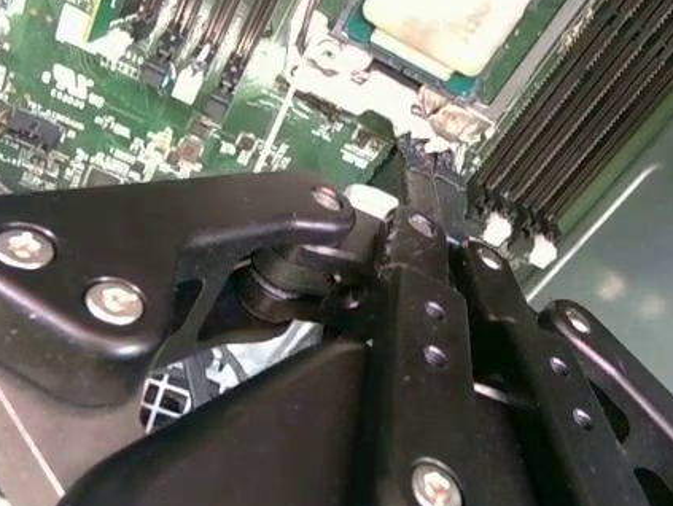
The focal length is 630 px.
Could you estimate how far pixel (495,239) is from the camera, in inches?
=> 8.6 inches
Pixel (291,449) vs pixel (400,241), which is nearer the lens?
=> pixel (291,449)
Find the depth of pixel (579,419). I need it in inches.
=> 3.4 inches
